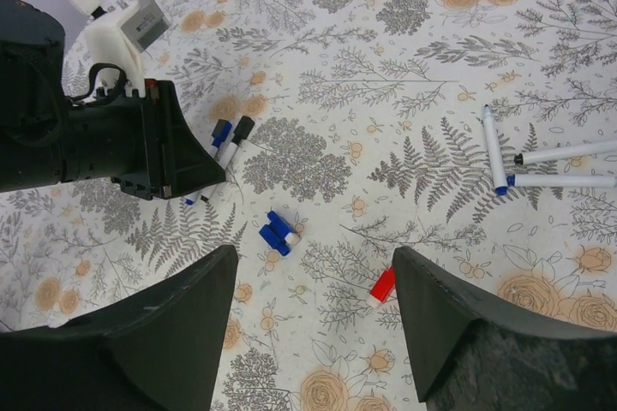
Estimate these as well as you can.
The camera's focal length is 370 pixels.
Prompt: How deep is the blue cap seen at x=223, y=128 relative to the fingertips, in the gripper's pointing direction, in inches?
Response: 10.1 in

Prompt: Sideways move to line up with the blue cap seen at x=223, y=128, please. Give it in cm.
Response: Left: 10.4 cm

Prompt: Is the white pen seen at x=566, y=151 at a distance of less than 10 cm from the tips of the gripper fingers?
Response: No

